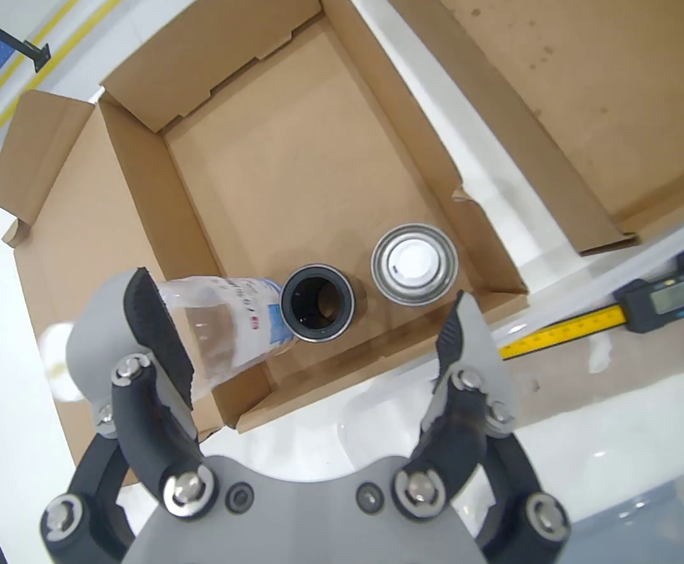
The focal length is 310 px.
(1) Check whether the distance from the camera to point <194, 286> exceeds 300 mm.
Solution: no
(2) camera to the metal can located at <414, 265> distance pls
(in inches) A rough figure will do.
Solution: About 6 in from the camera.
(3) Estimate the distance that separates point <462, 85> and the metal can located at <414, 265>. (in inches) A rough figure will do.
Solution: Straight line: 7 in.
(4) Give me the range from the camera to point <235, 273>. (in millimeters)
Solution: 286 mm, roughly.
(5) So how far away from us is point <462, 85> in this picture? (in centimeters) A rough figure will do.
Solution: Depth: 24 cm.
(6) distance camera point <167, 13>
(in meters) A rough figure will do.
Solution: About 1.31 m.
